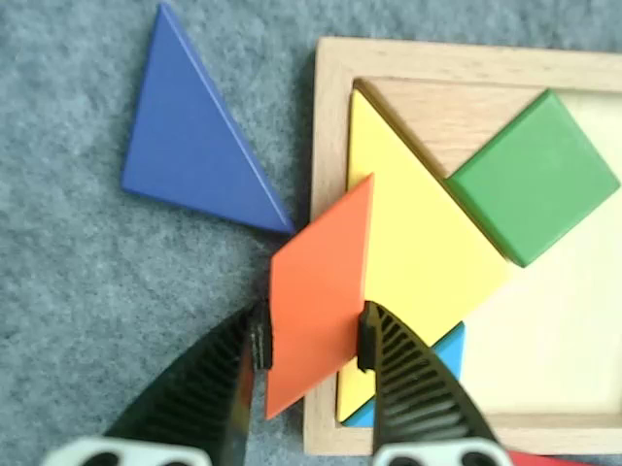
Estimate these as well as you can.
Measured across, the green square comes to 1.4 inches.
